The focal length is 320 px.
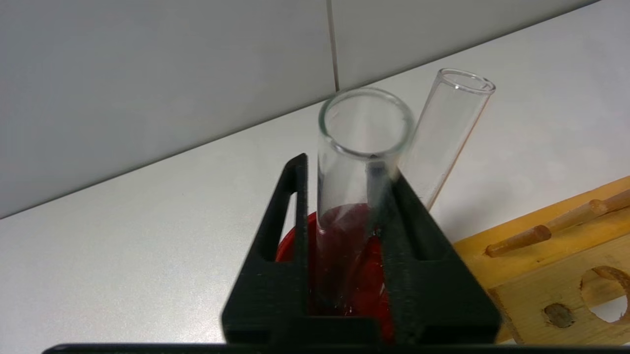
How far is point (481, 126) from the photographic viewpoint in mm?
266

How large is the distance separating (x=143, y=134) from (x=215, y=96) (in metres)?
0.07

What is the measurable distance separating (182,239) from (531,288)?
236mm

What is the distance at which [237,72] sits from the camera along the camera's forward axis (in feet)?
0.78

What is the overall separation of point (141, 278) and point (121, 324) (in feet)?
0.11

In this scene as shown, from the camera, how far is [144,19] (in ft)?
0.59

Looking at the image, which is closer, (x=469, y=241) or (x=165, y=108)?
(x=469, y=241)

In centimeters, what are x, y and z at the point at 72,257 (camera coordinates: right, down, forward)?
(-20.3, 7.0, 26.6)

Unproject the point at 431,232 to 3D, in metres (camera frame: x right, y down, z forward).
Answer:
(0.033, 0.016, 0.086)

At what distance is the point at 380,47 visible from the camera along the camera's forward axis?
0.26 m

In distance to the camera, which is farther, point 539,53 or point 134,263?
point 539,53

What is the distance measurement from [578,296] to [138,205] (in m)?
0.30

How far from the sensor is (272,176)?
0.898 ft

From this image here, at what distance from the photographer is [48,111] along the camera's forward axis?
0.21 meters

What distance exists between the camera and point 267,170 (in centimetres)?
27.7

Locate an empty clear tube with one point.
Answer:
[362, 162]

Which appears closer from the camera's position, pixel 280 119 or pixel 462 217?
pixel 462 217

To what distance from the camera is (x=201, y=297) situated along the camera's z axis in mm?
237
